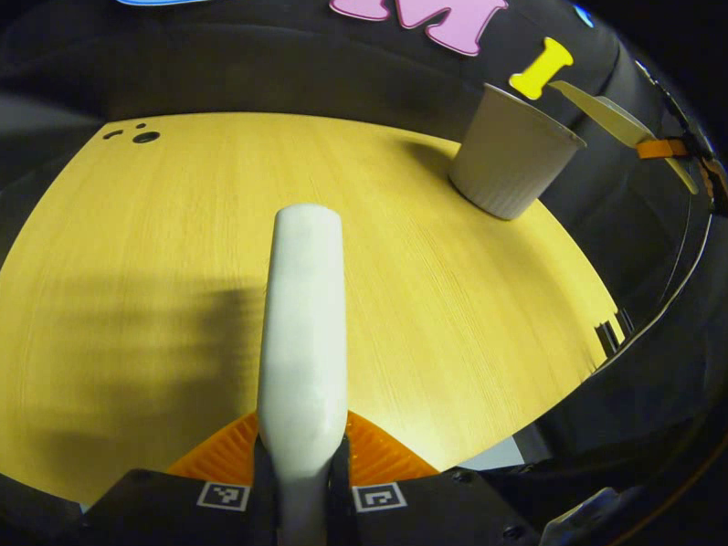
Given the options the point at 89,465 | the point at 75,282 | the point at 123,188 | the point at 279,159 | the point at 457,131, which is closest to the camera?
the point at 89,465

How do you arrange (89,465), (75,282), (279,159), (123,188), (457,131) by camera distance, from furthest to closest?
(457,131)
(279,159)
(123,188)
(75,282)
(89,465)

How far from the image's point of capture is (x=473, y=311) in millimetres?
330

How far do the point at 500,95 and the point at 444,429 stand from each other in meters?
0.503

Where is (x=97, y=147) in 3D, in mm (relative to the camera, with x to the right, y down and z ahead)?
(-456, -273, 312)

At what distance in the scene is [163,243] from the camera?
0.820ft

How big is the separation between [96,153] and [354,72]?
0.523 metres

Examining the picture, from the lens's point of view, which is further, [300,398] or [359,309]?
[359,309]

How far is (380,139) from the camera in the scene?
1.860 ft

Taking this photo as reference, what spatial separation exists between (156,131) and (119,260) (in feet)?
1.169

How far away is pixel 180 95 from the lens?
1.288ft

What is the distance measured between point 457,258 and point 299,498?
1.174 ft

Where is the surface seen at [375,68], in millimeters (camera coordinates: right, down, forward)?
(56, -470, 462)

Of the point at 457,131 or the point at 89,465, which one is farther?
the point at 457,131

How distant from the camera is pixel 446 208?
45.9 cm

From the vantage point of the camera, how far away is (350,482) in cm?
7.1

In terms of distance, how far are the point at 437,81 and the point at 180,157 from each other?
0.559 meters

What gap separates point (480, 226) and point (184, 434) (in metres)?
0.499

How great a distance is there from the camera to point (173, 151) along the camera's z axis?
13.93 inches

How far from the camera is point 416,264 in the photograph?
348 millimetres

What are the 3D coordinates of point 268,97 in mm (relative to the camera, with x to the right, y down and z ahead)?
(-171, -415, 476)

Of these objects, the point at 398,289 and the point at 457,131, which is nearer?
the point at 398,289

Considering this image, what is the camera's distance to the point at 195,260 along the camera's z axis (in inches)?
9.89
